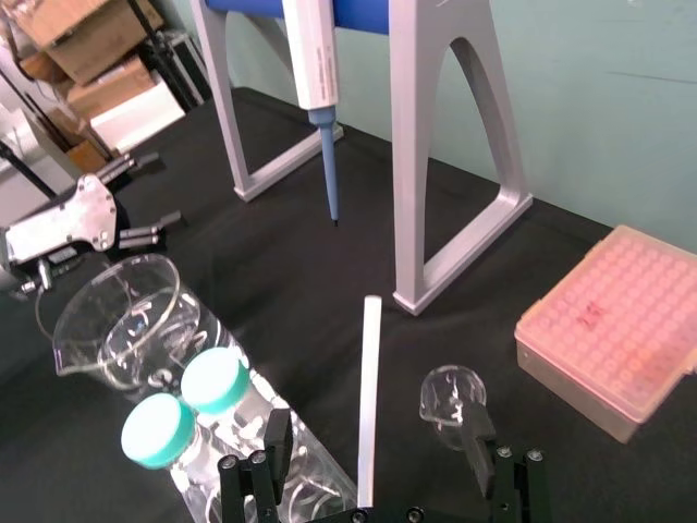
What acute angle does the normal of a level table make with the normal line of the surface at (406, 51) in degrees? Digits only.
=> 76
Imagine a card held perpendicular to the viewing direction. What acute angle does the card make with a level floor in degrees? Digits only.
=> 44
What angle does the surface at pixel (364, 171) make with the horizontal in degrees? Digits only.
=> 0
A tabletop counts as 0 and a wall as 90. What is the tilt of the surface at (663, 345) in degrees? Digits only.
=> 3
